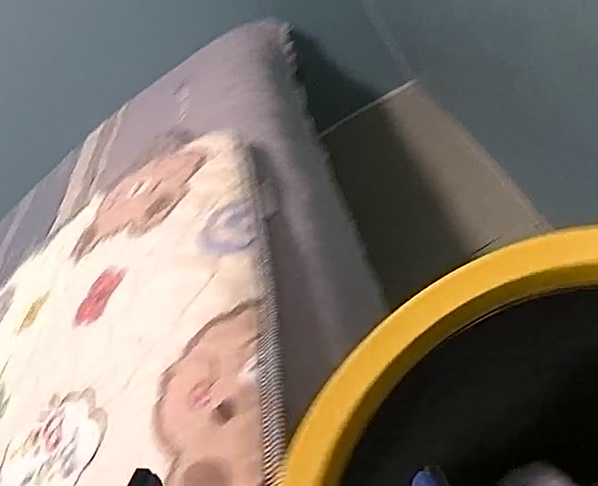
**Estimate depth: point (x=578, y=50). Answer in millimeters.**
Depth: 456 mm.

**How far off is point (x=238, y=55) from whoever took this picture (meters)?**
The depth is 1.271 m.

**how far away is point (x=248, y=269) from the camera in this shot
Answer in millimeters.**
Estimated at 472 mm.

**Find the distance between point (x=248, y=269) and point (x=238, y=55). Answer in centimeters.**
Somewhere around 93.9 cm.

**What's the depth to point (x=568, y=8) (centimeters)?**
It's about 42.5 cm away.

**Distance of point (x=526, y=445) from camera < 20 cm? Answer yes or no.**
No.

